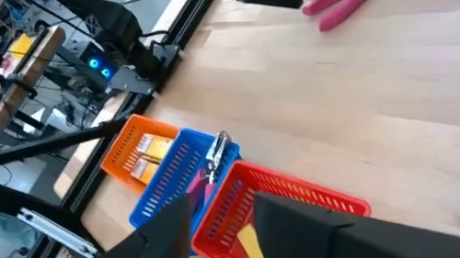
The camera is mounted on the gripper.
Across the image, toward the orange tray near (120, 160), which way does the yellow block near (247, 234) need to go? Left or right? Left
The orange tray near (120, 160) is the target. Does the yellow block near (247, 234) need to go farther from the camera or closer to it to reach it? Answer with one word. Farther
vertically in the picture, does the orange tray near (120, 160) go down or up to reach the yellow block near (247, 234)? Down
